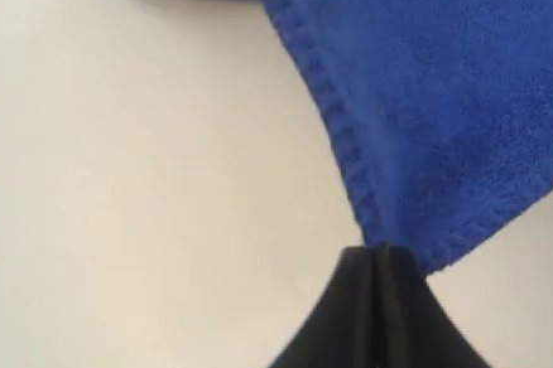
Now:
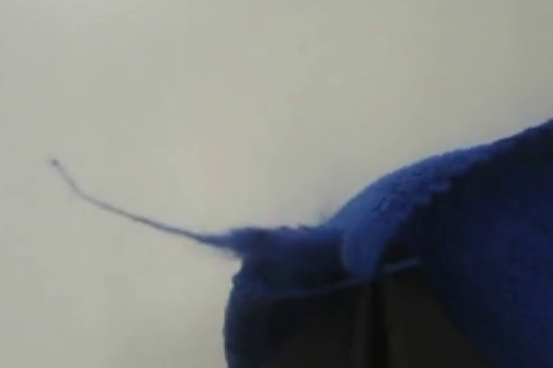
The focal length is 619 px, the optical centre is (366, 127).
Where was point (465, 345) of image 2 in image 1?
on the gripper
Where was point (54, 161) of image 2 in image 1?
out of view
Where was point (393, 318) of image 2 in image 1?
on the gripper
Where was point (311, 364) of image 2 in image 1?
on the gripper
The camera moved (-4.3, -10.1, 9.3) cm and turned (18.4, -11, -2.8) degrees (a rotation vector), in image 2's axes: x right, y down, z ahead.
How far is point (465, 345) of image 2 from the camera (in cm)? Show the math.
Match in image 1: it moves with the camera, so can't triangulate
Estimated depth ≈ 8.2 cm
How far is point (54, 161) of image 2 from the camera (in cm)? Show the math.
Match in image 1: out of view, so can't triangulate
Estimated depth ≈ 13.4 cm
